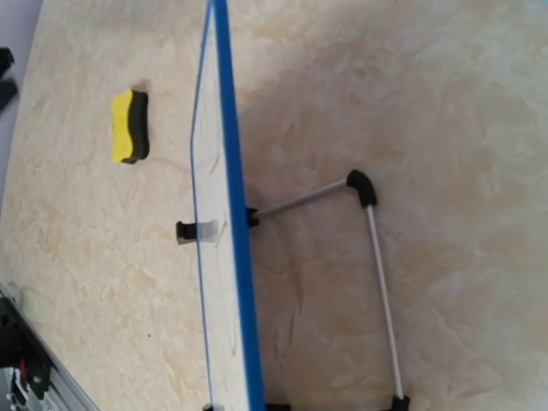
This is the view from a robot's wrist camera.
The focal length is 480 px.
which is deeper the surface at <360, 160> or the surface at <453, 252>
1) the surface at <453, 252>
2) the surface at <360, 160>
2
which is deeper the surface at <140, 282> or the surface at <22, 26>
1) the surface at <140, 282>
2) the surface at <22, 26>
2
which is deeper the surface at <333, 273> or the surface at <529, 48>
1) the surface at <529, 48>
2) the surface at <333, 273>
2
